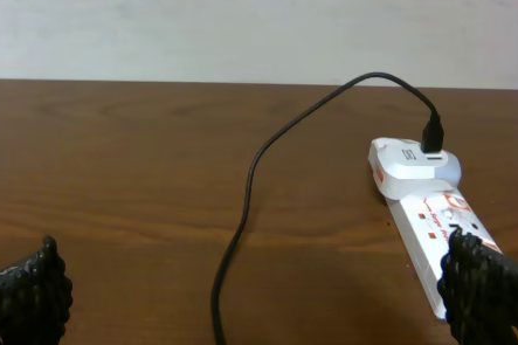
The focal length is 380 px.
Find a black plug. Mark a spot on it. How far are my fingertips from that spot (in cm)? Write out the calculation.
Where the fingertips would meet: pixel (246, 281), depth ≈ 9.5 cm
Black plug: pixel (432, 143), depth ≈ 33.4 cm
Forward = object depth − fingertip depth = 33.4 − 9.5 = 23.9 cm
Right of the fingertips ≈ 16.3 cm
Down from the fingertips ≈ -3.4 cm
Straight-line distance = √(forward² + right² + down²) = √(23.9² + 16.3² + (-3.4)²) = 29.1 cm
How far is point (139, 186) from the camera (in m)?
0.39
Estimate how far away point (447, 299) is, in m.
0.09
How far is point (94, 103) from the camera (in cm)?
55.7
